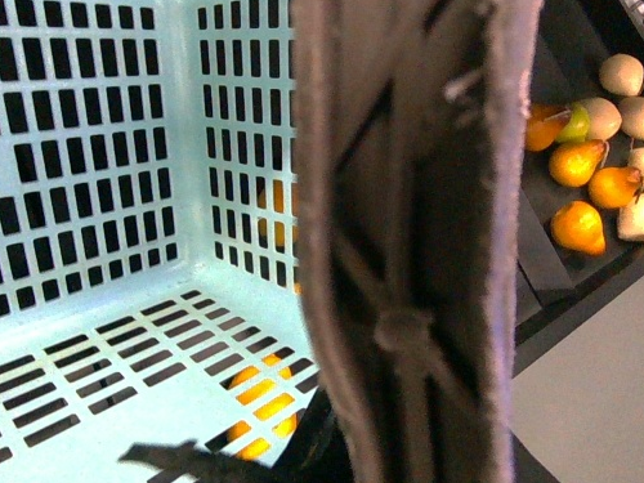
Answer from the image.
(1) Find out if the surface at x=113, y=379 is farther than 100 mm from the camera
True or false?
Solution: True.
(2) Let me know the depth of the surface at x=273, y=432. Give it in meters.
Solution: Somewhere near 0.246 m.
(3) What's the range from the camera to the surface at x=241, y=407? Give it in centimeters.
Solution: Estimated at 26.2 cm.
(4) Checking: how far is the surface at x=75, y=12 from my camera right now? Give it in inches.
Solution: 10.9 in from the camera.
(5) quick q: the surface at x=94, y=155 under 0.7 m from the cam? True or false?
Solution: True.
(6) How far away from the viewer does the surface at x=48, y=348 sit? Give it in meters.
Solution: Maybe 0.301 m.
